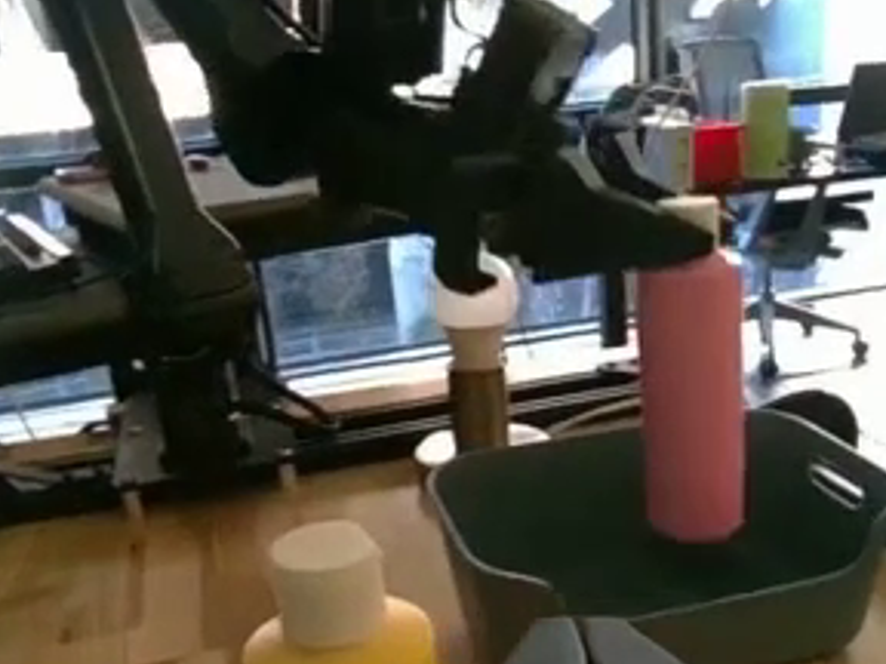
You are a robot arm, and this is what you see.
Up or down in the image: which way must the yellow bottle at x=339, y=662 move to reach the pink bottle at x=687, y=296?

Up

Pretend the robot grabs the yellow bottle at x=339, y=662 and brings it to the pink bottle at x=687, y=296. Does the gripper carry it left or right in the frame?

Right

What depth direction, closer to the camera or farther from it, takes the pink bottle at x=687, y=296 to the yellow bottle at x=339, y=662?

Closer

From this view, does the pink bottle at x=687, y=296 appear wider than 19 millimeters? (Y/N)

Y

